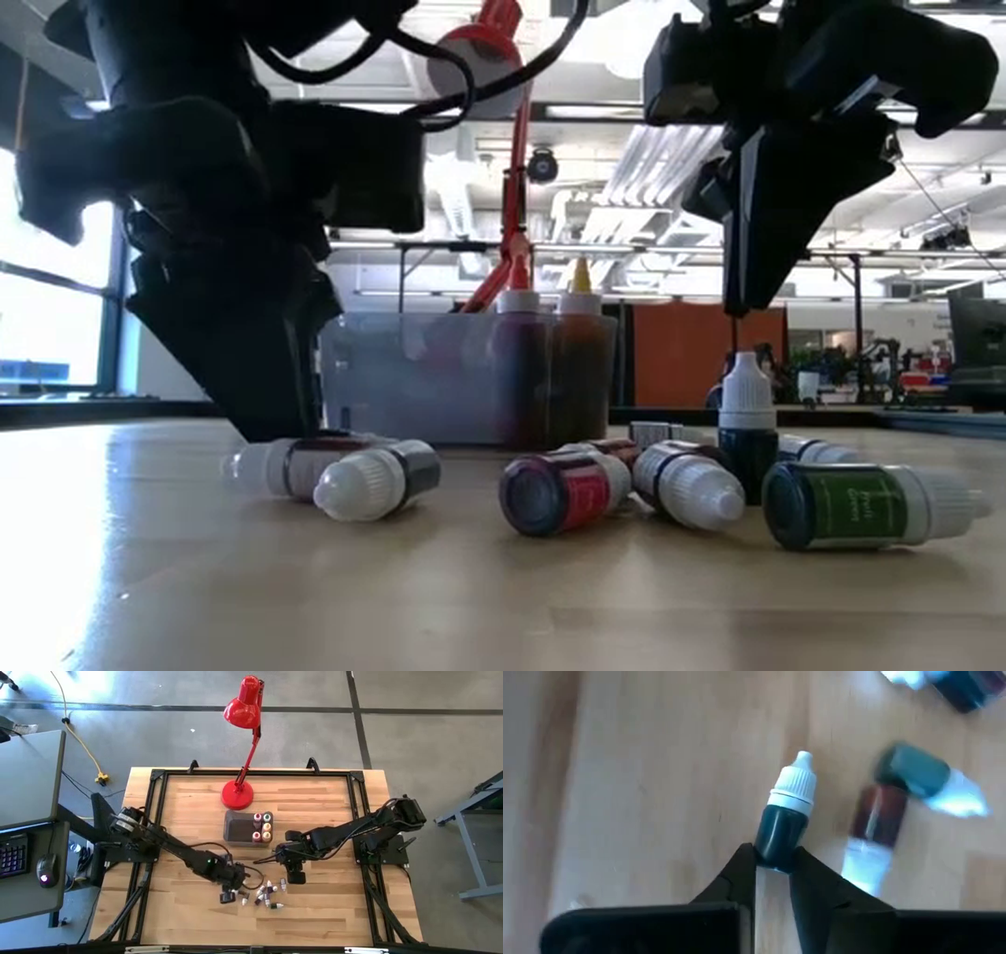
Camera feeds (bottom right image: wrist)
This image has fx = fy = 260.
* **measured depth of the white cap at column 795, row 783:** 96 mm
* **straight-line distance the white cap at column 795, row 783 to point column 701, row 818:** 41 mm
* **point column 701, row 818 depth (from camera):** 106 mm
* **camera-to-point column 907, row 750 distance:** 103 mm
